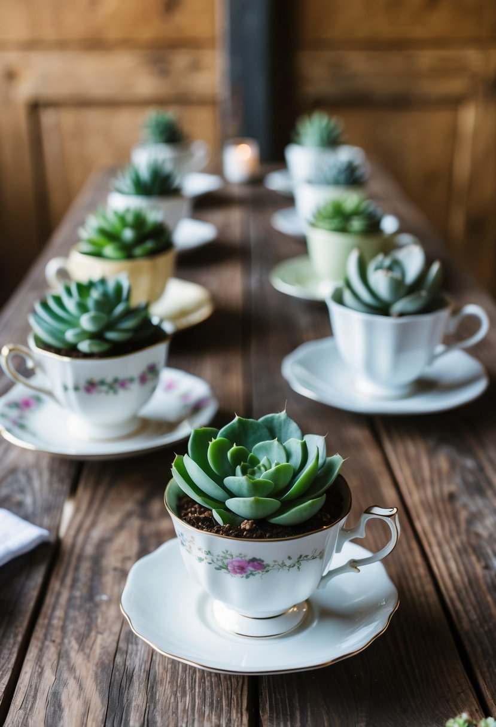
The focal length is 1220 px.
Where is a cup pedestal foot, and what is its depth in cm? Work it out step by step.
Location: (258, 622)
Endpoints: (216, 620), (303, 619)
Apparent size = sqrt((303 - 216)^2 + (620 - 619)^2) = 87 px
Actual size ≈ 4.5 cm
Distance from the camera = focal length * actual size / apparent size = 1220 * 4.5 / 87 = 63.1 cm
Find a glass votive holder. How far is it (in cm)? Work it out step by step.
Location: (240, 160)
Endpoints: (236, 183), (245, 139)
Apparent size = sqrt((245 - 236)^2 + (183 - 139)^2) = 45 px
Actual size ≈ 6.4 cm
Distance from the camera = focal length * actual size / apparent size = 1220 * 6.4 / 45 = 173.5 cm
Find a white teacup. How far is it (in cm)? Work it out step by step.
Location: (271, 566)
Endpoints: (197, 579), (395, 540)
Apparent size = sqrt((395 - 197)^2 + (579 - 540)^2) = 202 px
Actual size ≈ 10.3 cm
Distance from the camera = focal length * actual size / apparent size = 1220 * 10.3 / 202 = 62.2 cm
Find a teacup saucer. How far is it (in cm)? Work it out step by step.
Location: (236, 653)
Endpoints: (123, 612), (389, 621)
Apparent size = sqrt((389 - 123)^2 + (621 - 612)^2) = 266 px
Actual size ≈ 13.9 cm
Distance from the camera = focal length * actual size / apparent size = 1220 * 13.9 / 266 = 63.8 cm
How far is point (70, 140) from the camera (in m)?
2.473
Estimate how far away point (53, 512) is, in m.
0.768
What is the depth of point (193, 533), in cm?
61.3
